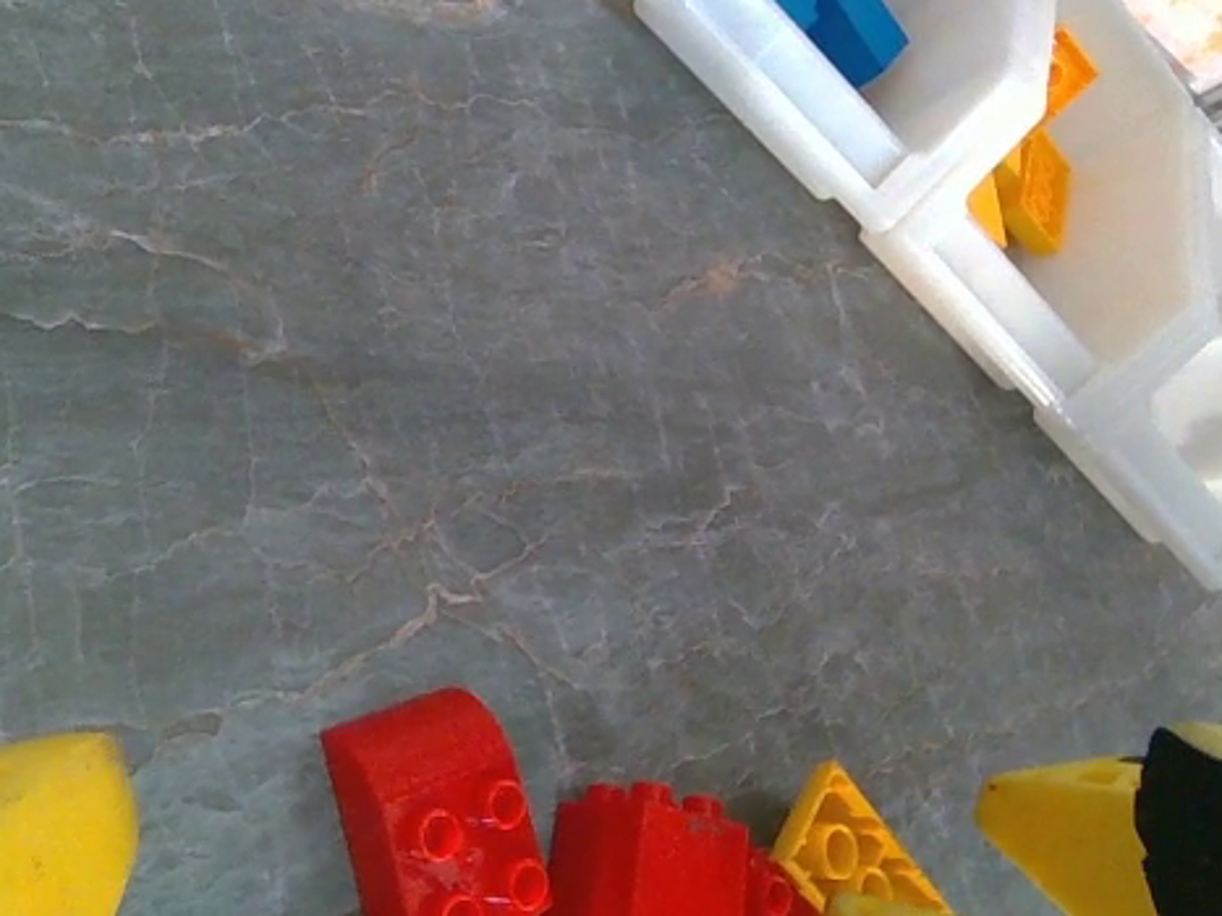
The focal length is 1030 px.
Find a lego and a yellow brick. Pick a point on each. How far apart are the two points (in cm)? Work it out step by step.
Lego: at (446, 854), depth ≈ 19.4 cm
Yellow brick: at (833, 844), depth ≈ 26.8 cm
Gap in the image plane ≈ 9.4 cm
Depth gap = 26.8 − 19.4 = 7.4 cm
Straight-line distance = √(gap in the image plane² + depth gap²) = √(9.4² + 7.4²) = 12.0 cm
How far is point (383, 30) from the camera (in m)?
0.278
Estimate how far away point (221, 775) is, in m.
0.195
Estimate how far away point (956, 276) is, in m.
0.366
